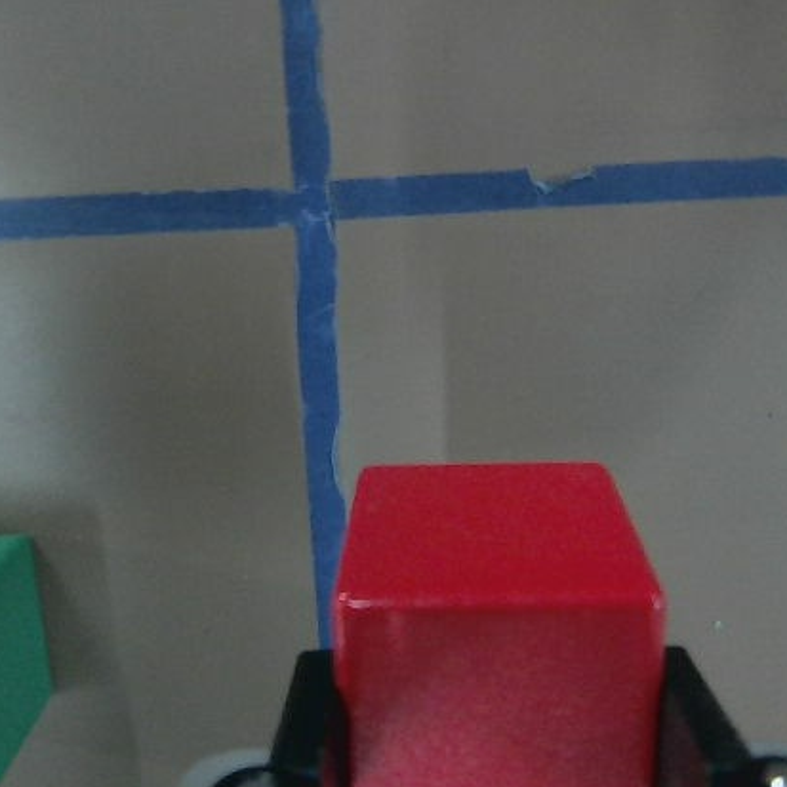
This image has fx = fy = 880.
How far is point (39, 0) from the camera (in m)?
0.20
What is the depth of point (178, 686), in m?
0.25
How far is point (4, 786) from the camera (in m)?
0.25
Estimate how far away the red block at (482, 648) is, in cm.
13.2
